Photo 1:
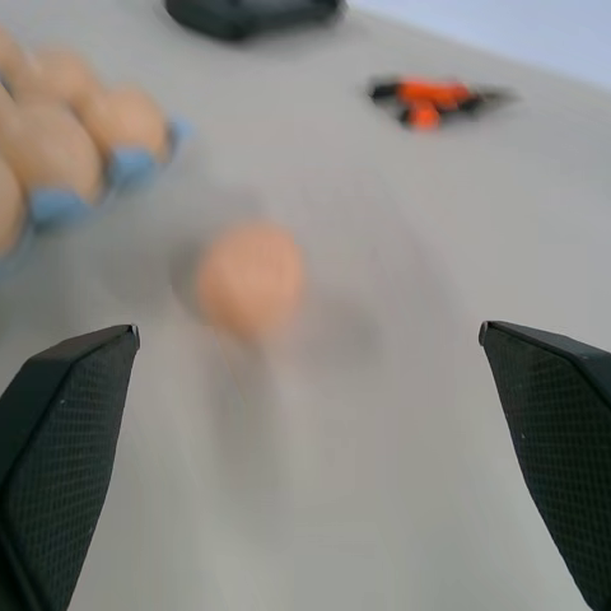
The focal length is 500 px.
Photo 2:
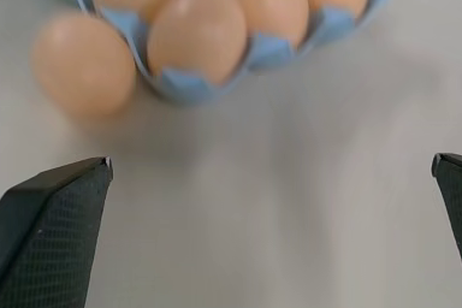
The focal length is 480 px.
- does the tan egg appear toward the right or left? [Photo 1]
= left
